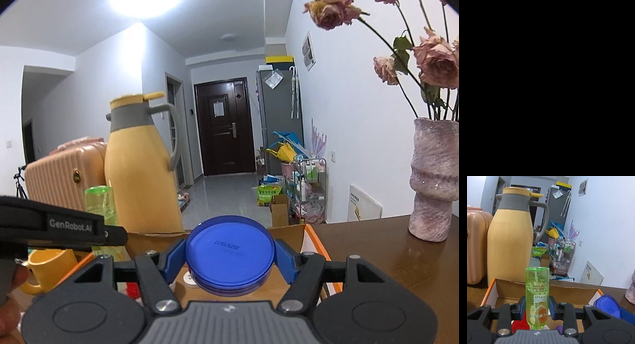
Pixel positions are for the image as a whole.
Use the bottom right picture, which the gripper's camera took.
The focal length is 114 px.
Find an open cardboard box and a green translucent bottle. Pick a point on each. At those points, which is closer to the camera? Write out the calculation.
Open cardboard box: at (569, 291), depth: about 33.1 cm
Green translucent bottle: at (537, 291), depth: about 13.4 cm
Comparison: 13.4 < 33.1
Closer: green translucent bottle
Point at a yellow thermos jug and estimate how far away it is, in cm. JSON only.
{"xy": [511, 237], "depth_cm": 27.5}
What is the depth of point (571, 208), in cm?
223.8
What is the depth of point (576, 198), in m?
1.915
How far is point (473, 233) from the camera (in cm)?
25.5
